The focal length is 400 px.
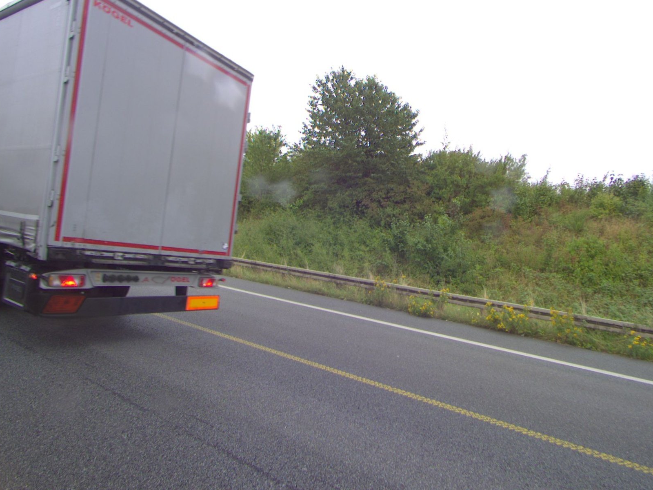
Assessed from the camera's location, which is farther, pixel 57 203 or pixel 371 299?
pixel 371 299

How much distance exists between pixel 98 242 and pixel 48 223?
0.47m

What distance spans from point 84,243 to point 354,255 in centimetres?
1554

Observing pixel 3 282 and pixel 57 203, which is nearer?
pixel 57 203

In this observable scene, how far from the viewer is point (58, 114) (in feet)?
14.4

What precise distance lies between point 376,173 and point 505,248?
8.61 metres

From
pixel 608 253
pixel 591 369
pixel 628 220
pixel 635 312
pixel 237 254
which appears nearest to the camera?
pixel 237 254

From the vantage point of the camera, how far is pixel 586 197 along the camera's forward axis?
61.9 feet

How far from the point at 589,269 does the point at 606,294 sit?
1.27 m

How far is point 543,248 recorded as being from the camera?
1713cm

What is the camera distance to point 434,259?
682 inches

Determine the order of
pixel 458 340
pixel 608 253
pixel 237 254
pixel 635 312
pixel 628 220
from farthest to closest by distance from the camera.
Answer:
1. pixel 628 220
2. pixel 608 253
3. pixel 635 312
4. pixel 458 340
5. pixel 237 254

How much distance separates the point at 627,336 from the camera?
986 cm

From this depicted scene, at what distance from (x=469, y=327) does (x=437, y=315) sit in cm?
155

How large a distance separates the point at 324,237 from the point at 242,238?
1395cm

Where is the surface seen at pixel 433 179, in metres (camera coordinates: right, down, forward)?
(5.86, -3.43, 21.79)

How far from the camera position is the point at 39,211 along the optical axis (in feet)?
14.1

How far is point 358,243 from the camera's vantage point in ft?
65.2

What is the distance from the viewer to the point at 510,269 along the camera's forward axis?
53.7 feet

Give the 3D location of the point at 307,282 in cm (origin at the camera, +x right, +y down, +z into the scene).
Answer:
(-71, 138, 1529)

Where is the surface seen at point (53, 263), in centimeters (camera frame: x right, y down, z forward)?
(-272, 18, 418)

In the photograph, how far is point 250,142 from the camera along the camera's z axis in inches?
232

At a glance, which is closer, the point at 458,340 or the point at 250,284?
the point at 458,340
